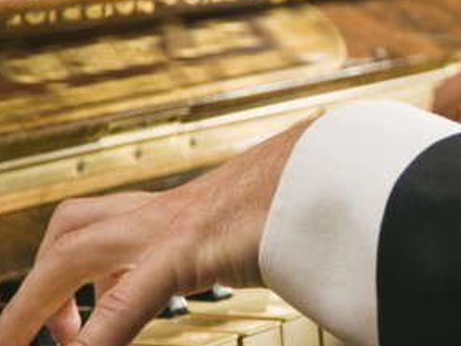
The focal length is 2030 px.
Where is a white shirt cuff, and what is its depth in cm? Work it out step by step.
Pixel: (343, 212)
Edges: (308, 314), (378, 101)
Span in pixels = √((378 − 308)² + (314 − 101)²) = 224 px
True span ≈ 8.2 cm
Depth = focal length × true span / span in pixels = 2030 × 8.2 / 224 = 74.3 cm
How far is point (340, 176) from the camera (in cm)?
74.0
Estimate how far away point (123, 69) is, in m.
1.02
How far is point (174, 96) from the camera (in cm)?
102.8
